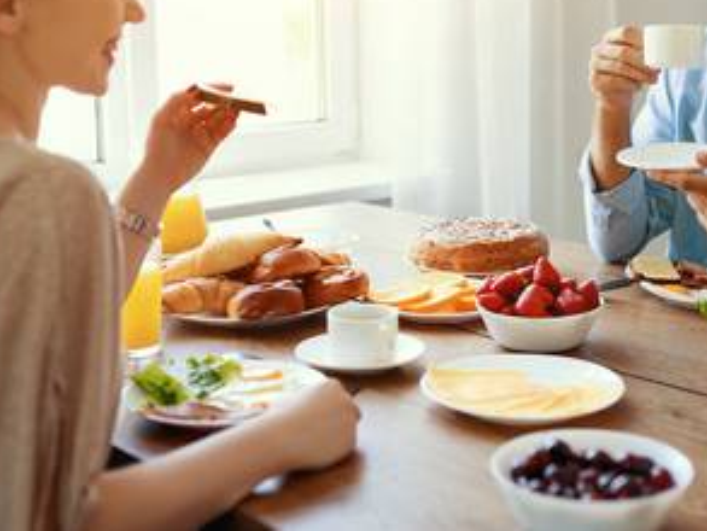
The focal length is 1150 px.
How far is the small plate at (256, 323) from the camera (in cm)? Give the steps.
Endpoints: (169, 320), (326, 311)
True size ≈ 20.9 cm
Size in pixels = √((326 − 169)² + (320 − 311)²) = 157 px
Depth = focal length × true size ÷ size in pixels = 1150 × 20.9 ÷ 157 = 153.1 cm
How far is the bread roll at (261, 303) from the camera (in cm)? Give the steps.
Endpoints: (226, 307), (304, 295)
True size ≈ 10.4 cm
Size in pixels = √((304 − 226)² + (307 − 295)²) = 79 px
Depth = focal length × true size ÷ size in pixels = 1150 × 10.4 ÷ 79 = 151.4 cm
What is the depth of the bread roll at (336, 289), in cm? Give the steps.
Endpoints: (304, 293), (369, 279)
True size ≈ 9.1 cm
Size in pixels = √((369 − 304)² + (293 − 279)²) = 66 px
Depth = focal length × true size ÷ size in pixels = 1150 × 9.1 ÷ 66 = 158.6 cm
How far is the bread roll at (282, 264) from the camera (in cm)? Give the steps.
Endpoints: (251, 269), (324, 260)
True size ≈ 10.2 cm
Size in pixels = √((324 − 251)² + (269 − 260)²) = 74 px
Depth = focal length × true size ÷ size in pixels = 1150 × 10.2 ÷ 74 = 158.5 cm
